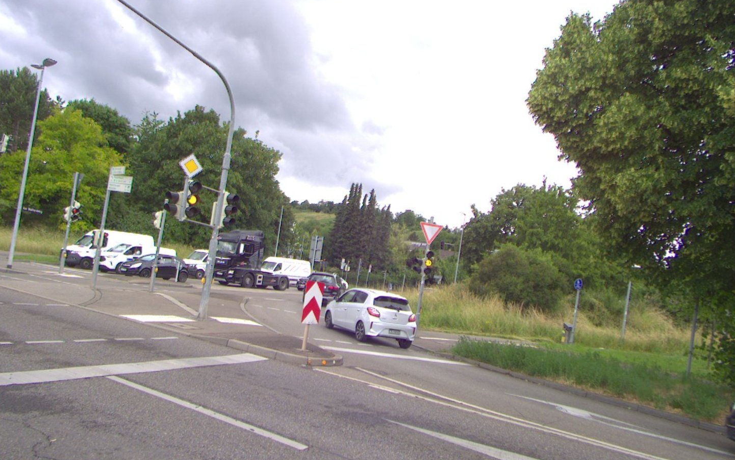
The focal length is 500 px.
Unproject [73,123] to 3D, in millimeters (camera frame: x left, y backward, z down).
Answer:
(27913, -47494, -9676)

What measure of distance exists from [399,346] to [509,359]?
11.2 feet

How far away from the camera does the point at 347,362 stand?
9.21 m

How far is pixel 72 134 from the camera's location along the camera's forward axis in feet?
159

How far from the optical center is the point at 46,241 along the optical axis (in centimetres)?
4040

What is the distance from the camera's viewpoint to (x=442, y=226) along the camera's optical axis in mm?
18119

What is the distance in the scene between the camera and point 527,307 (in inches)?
1048

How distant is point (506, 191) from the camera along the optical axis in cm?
4765

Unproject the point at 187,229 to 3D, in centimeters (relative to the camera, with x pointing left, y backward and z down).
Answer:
(1977, -5455, -1)

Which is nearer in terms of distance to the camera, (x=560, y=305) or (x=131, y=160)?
(x=560, y=305)

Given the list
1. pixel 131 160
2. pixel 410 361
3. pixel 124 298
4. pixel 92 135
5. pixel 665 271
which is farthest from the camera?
pixel 131 160

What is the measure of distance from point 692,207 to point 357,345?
7.74m

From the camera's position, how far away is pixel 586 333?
940 inches

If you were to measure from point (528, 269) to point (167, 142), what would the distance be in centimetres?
4570

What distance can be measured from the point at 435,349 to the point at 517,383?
4726mm

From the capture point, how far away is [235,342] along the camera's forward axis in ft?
29.0

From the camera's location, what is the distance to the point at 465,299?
25.7 metres

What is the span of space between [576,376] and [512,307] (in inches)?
512

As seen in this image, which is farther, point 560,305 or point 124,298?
point 560,305

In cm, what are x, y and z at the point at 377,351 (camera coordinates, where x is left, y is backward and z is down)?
(-25, -1219, 288)

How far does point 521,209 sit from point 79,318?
37.7 meters

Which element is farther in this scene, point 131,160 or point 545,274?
point 131,160

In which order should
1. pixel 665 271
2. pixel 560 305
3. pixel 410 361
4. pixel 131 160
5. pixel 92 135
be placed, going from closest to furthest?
pixel 410 361, pixel 665 271, pixel 560 305, pixel 92 135, pixel 131 160
